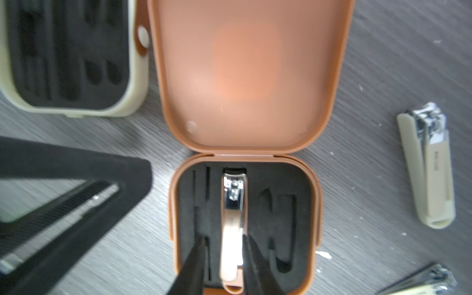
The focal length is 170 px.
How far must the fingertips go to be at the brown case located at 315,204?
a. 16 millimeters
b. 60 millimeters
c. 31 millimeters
b.
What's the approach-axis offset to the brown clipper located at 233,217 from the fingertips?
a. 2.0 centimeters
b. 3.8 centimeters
a.
